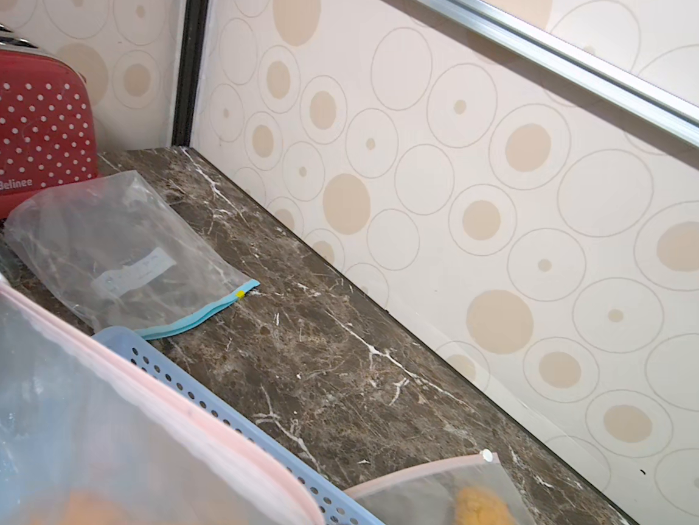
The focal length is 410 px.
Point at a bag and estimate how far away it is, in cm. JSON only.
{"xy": [97, 235], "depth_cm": 57.6}
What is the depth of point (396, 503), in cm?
44.1
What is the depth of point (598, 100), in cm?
50.0
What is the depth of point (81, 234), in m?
0.556
